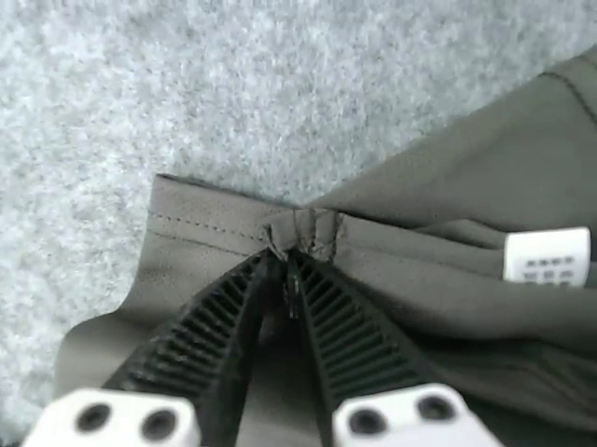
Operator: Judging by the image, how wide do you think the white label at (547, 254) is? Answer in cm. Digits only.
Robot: 1.5
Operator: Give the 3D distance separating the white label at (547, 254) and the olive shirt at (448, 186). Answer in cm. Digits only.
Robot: 3.2
